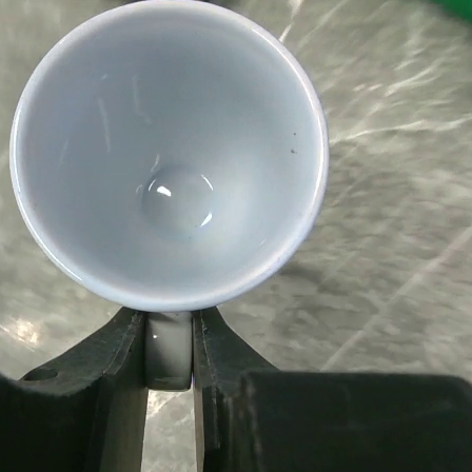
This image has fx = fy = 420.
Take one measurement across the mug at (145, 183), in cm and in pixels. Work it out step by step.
True span ≈ 8.4 cm
Opposite edges: (71, 278), (266, 31)
Span in pixels = sqrt((266 - 71)^2 + (278 - 31)^2) = 315 px
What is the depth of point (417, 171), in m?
0.288
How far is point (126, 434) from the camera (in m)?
0.085
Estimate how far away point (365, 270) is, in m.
0.282
